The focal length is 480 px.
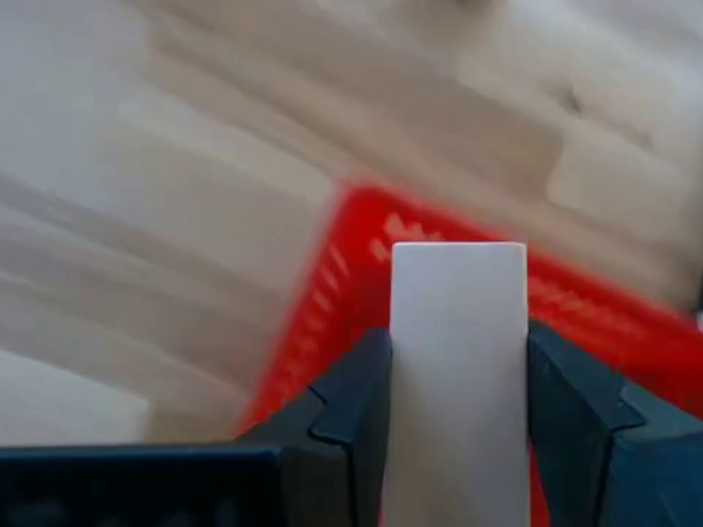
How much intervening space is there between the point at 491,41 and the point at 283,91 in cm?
9.4

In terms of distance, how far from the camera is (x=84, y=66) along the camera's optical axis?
0.605 ft

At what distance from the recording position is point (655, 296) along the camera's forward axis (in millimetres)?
202

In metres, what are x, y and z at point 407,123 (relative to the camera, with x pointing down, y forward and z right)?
(-0.058, 0.196, 0.024)

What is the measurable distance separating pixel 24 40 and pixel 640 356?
0.816 feet

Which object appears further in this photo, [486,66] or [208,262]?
[486,66]

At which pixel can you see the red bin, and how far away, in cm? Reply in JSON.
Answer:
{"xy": [633, 359], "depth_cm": 16.7}

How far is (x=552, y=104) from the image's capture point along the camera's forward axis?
0.205 meters

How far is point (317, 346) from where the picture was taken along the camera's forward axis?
0.510 feet

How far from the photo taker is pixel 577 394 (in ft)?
0.221

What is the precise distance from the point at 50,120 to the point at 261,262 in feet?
0.289

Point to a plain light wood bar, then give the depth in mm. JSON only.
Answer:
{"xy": [459, 316], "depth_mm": 103}

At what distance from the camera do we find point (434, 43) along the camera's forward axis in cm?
20.1

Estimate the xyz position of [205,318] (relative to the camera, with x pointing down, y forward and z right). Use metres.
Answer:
(0.020, 0.179, -0.052)

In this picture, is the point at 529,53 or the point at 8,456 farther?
the point at 529,53

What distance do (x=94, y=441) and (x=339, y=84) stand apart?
0.516 ft

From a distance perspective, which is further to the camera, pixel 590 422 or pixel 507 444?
pixel 507 444

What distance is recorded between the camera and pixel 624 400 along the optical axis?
6.5cm

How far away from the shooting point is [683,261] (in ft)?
0.673
